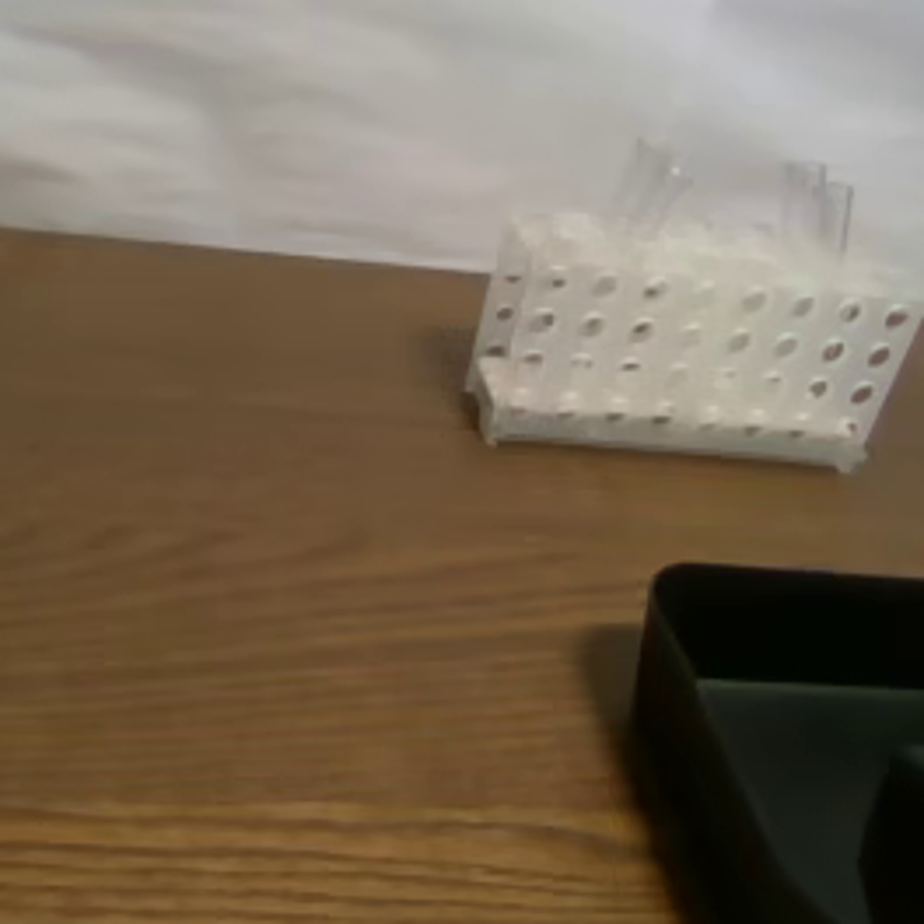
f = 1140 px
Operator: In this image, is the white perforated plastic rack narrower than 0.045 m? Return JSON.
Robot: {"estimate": false}
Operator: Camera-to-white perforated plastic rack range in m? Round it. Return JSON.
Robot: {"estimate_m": 0.48}
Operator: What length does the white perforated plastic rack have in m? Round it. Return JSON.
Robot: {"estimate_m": 0.18}
